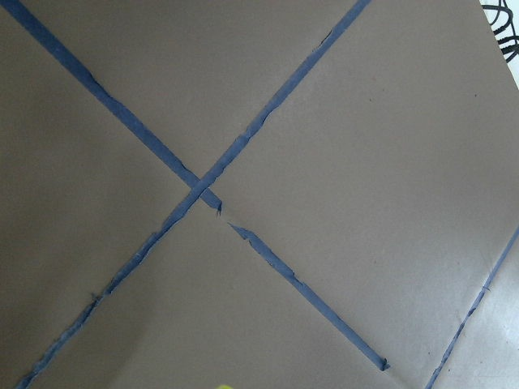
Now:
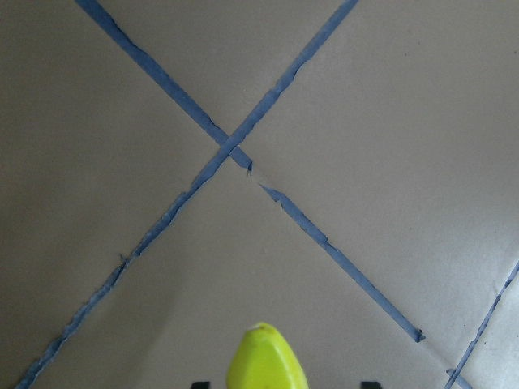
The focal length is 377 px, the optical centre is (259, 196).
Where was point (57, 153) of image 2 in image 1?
[32, 198]
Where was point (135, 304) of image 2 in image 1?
[105, 340]
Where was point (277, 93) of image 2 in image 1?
[247, 138]
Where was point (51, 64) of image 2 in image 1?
[29, 115]
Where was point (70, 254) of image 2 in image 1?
[43, 293]
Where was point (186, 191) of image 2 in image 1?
[158, 231]
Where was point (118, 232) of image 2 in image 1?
[90, 272]
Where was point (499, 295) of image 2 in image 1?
[463, 323]
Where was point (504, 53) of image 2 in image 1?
[465, 97]
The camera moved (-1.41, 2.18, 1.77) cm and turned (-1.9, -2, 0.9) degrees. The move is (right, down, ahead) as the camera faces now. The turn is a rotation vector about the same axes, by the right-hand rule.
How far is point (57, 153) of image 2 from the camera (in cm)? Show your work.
In image 1: (32, 198)
Lens distortion: small
With the camera's turn undone = (32, 198) rotated by (1.9, 2, -0.9) degrees = (49, 189)
Shift in y = 189 - 153 = 36 px
Pixels from centre = 189 - 196 = -7 px
Depth = (focal length × move down - pixels from centre × move ahead) / shift = (377 × 2.18 - (-7) × 1.77) / 36 = (821.86 - (-12.39)) / 36 = 834.25 / 36 = 23.2 cm
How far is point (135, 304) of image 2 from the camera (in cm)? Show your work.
In image 1: (105, 340)
Lens distortion: small
With the camera's turn undone = (105, 340) rotated by (1.9, 2, -0.9) degrees = (124, 326)
Shift in y = 326 - 304 = 22 px
Pixels from centre = 326 - 196 = 130 px
Depth = (focal length × move down - pixels from centre × move ahead) / shift = (377 × 2.18 - 130 × 1.77) / 22 = (821.86 - 230.1) / 22 = 591.76 / 22 = 26.9 cm
